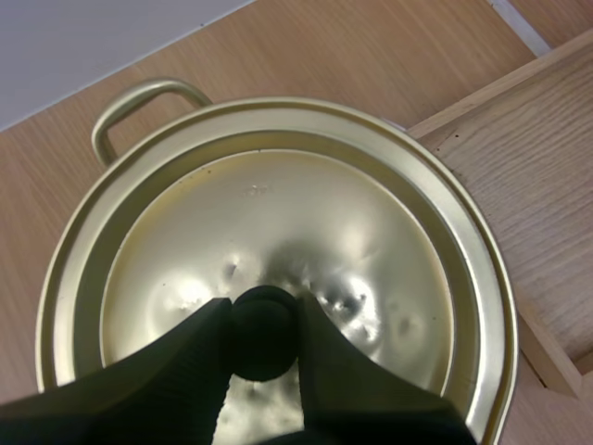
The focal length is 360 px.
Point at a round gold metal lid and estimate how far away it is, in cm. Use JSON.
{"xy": [299, 195], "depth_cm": 14.3}
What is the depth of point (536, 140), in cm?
21.9
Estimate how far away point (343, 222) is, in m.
0.14
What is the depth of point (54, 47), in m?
0.26
